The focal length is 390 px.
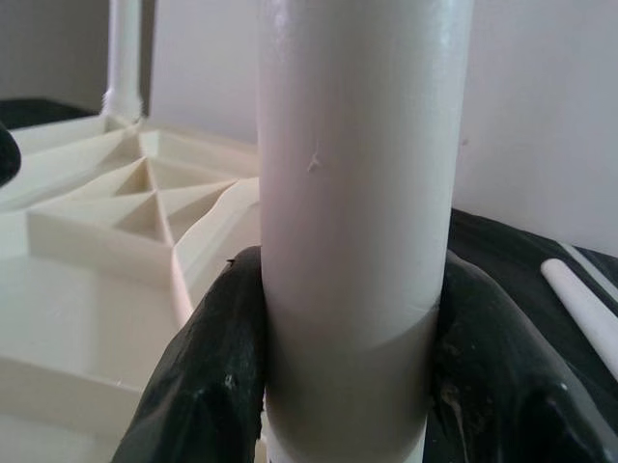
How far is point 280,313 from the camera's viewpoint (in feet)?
0.226

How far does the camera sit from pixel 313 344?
6.7 cm

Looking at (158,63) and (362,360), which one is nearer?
(362,360)

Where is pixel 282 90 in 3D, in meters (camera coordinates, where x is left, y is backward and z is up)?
(0.004, -0.061, 0.021)

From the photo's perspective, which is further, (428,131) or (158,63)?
(158,63)

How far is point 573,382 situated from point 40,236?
29.5cm

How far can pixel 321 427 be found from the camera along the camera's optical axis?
0.238ft

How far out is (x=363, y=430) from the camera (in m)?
0.072

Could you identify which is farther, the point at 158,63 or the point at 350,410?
the point at 158,63

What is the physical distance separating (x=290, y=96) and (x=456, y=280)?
4.3 centimetres

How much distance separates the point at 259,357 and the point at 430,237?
35mm

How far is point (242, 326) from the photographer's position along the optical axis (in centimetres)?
6.5

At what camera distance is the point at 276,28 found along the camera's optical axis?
0.199 feet

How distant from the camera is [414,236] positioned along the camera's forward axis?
0.062 m

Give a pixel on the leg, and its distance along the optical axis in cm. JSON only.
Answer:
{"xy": [353, 213], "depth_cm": 6.0}

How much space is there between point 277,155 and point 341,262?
2.0 centimetres

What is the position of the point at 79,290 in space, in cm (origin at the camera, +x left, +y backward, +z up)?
(13.9, -23.3, -3.9)

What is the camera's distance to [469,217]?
0.565 m
